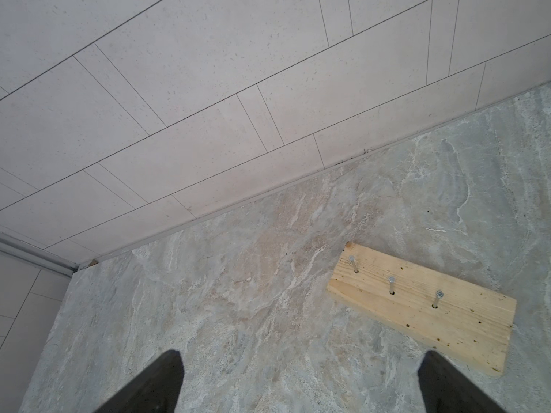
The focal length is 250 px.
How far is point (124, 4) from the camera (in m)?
0.31
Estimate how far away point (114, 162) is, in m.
0.47
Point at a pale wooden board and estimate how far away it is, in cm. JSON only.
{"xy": [424, 302], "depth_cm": 30.8}
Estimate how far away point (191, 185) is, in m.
0.54
